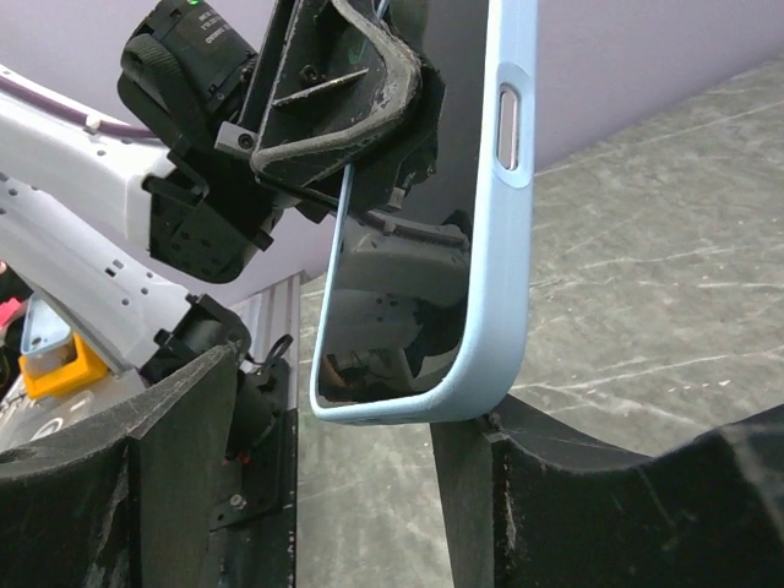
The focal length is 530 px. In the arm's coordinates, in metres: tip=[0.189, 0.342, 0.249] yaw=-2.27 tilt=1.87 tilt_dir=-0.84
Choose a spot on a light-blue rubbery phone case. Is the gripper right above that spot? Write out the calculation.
Light-blue rubbery phone case: pixel (474, 386)
Where the gripper would land: (332, 358)
Offset right in the picture ≈ 0.039 m
Offset up in the picture ≈ -0.052 m
Picture right, in the arm's axes = (cos(yaw), sin(yaw)) = (cos(-2.27), sin(-2.27)) = (-0.644, -0.765)
Picture up, in the arm's axes = (-sin(yaw), cos(yaw)) = (0.765, -0.644)
Move = offset right · picture right + offset up · picture up = 0.039 · (-0.644, -0.765) + (-0.052) · (0.765, -0.644) = (-0.065, 0.004) m
New position = tip + move = (0.189, 0.342) + (-0.065, 0.004) = (0.124, 0.346) m
Length of the move = √((-0.065)² + 0.004²) = 0.065 m
Lined up (within 0.02 m)? 0.065 ≥ 0.02, so no
